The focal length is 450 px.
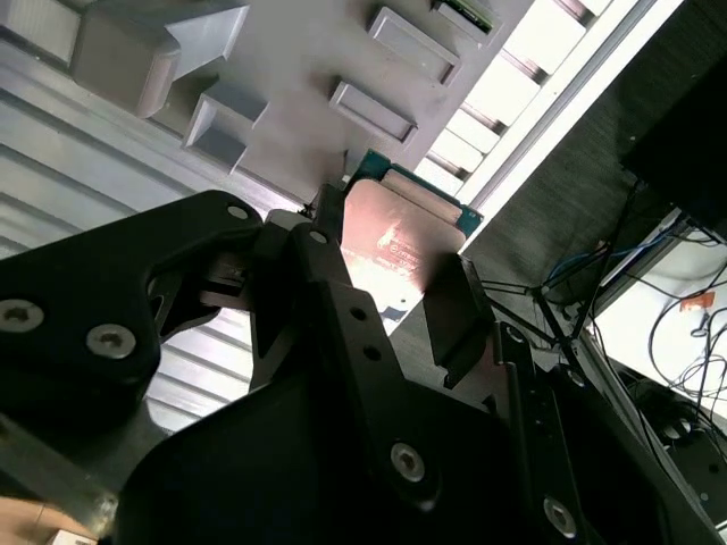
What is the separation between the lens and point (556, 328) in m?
1.121

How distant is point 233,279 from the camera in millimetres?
105

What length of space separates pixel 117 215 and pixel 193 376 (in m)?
0.177

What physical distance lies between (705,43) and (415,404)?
1.343 metres

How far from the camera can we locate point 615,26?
272 mm

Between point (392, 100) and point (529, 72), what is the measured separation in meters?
0.091

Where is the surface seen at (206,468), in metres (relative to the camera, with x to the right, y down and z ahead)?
(-0.020, 0.025, 0.057)

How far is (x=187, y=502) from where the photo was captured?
2.07 inches

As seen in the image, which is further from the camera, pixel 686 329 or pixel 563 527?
pixel 686 329

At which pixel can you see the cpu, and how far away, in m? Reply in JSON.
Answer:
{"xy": [400, 227], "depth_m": 0.144}

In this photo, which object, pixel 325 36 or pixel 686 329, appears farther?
pixel 686 329

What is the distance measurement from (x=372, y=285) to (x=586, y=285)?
1378mm

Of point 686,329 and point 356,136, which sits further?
point 686,329

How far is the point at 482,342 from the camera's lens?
12.3cm

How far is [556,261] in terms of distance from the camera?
1.369 metres

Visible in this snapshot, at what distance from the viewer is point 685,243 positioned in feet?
3.810

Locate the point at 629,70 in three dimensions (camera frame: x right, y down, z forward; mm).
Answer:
(637, -473, 1057)

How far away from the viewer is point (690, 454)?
1617 millimetres
